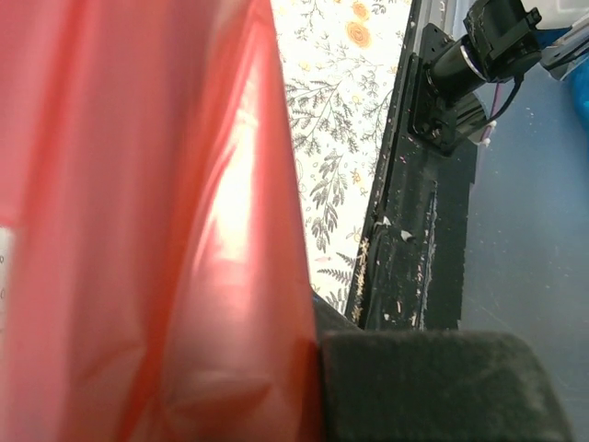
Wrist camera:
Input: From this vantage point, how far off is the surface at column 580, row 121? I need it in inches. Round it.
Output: approx. 26 inches
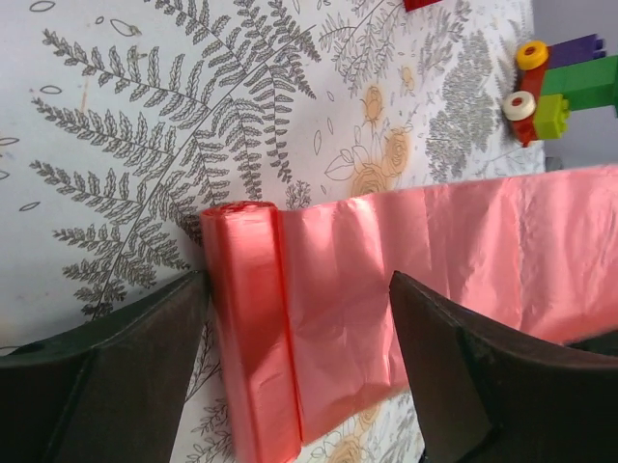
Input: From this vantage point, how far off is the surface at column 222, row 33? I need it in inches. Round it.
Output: approx. 6 inches
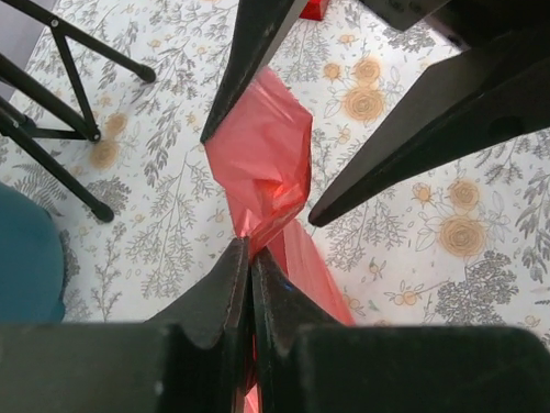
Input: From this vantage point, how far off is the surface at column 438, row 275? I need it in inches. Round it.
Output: approx. 16 inches
